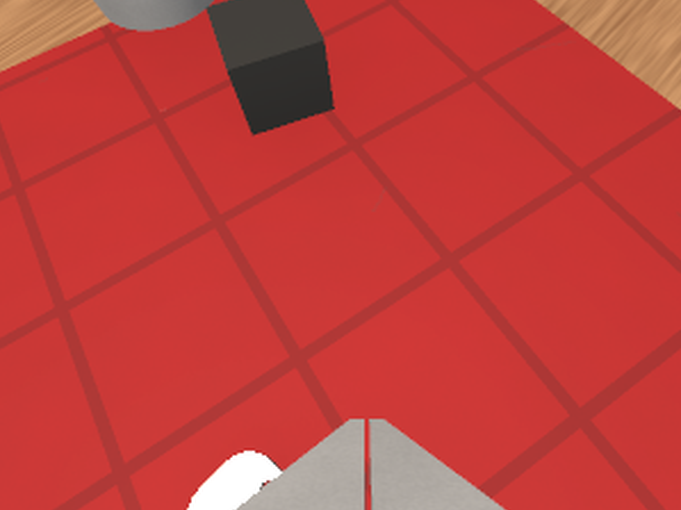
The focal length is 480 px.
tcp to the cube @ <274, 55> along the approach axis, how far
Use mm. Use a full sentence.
The approach-axis offset between the TCP and the cube @ <274, 55> is 57 millimeters.
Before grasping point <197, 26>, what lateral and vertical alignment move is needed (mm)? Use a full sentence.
For a straight-on approach to point <197, 26>, shift the end effector 63 millimeters to the left and 91 millimeters up.
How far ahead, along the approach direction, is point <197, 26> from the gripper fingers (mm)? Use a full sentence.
To be level with point <197, 26>, the gripper must still advance 111 millimeters.
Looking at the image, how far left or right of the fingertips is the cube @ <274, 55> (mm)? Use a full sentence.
Centering the tool tip on the cube @ <274, 55> calls for a sideways translation of 25 millimeters to the left.
